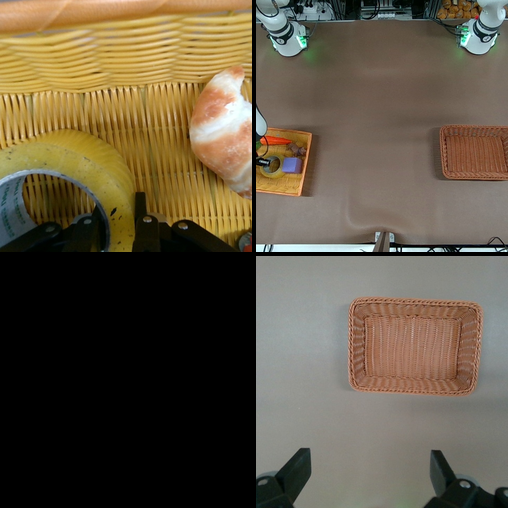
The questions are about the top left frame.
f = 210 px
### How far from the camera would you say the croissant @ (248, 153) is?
0.117 m

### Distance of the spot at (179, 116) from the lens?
0.162 m

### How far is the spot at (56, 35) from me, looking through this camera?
0.102 m

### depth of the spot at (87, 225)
0.114 m

